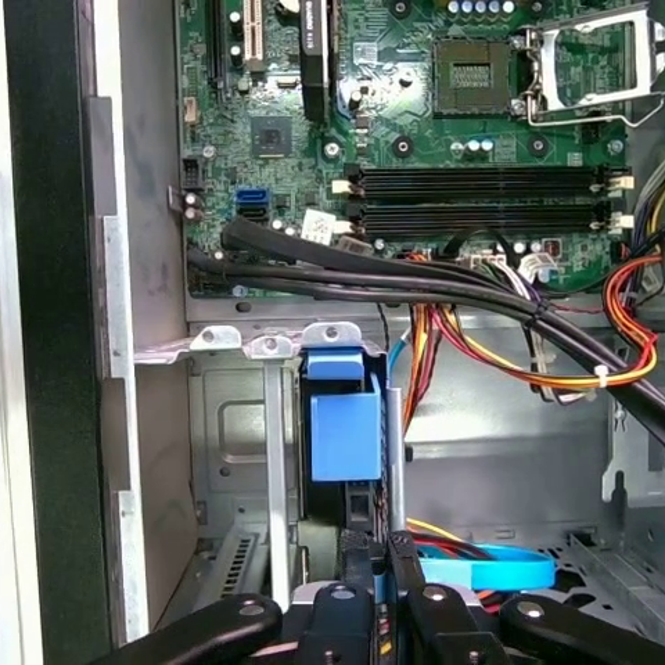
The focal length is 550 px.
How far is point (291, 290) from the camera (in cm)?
23.7
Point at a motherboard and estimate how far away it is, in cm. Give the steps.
Location: (355, 125)
Opposite edges: (182, 144), (625, 144)
Apparent span = 625 - 182 = 443 px
True span: about 24.3 cm
Distance = focal length * true span / apparent span = 550 * 24.3 / 443 = 30.2 cm
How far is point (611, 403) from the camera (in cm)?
26.7
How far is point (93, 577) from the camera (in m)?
0.147
